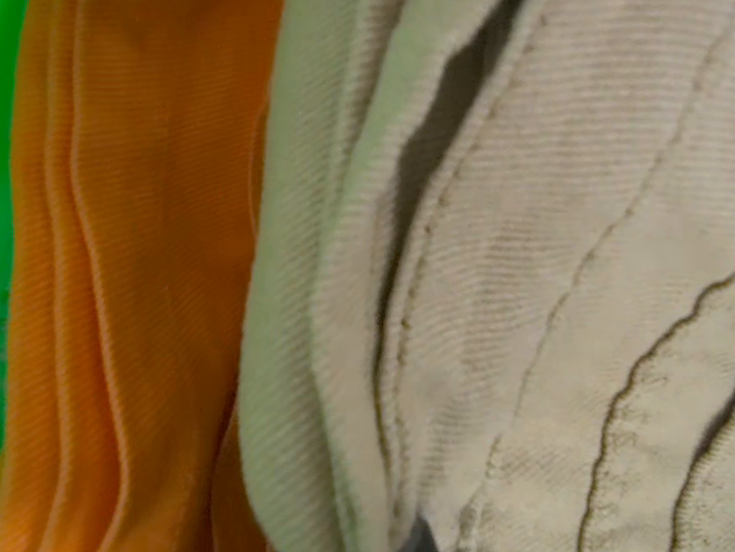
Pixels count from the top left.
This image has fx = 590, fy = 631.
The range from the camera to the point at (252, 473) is 7 centimetres.
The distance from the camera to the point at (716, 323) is 13 centimetres.
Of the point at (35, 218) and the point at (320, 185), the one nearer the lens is the point at (320, 185).
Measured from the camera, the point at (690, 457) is 15 centimetres away.
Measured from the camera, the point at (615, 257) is 11 centimetres away.
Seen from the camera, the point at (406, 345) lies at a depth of 9 centimetres.
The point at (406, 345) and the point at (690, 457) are 10 centimetres apart.
